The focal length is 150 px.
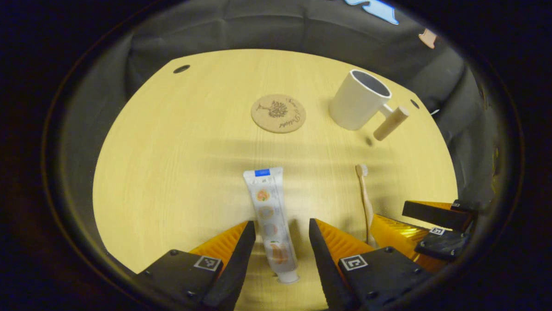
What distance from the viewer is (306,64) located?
33.0cm

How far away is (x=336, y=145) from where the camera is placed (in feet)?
0.707

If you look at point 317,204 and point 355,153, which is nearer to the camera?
point 317,204

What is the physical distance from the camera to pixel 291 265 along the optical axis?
0.122m

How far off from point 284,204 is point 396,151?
0.258 meters

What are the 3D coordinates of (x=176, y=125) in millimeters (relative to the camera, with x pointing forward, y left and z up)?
(206, 169, 59)

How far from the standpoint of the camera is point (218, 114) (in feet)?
0.727

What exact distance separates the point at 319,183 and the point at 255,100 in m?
0.187

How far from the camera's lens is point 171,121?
209 millimetres

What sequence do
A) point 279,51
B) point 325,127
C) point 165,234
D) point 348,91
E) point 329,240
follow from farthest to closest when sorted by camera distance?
1. point 279,51
2. point 325,127
3. point 348,91
4. point 165,234
5. point 329,240

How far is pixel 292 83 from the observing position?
27.5 centimetres

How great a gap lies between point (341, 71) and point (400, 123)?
0.959ft

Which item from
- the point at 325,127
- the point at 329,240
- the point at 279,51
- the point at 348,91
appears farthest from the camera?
the point at 279,51

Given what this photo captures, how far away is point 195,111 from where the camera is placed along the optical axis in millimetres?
222

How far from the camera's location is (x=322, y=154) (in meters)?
0.207

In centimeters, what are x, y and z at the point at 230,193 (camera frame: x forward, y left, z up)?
(17.0, 5.6, -5.3)

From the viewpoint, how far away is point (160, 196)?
0.153 metres

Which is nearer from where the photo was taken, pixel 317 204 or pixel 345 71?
pixel 317 204

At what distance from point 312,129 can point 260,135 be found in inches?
3.22

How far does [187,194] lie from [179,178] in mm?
29

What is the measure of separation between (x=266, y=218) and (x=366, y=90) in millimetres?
226

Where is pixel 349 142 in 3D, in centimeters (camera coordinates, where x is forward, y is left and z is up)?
(22.1, -12.0, 2.5)

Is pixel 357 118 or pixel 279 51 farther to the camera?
pixel 279 51
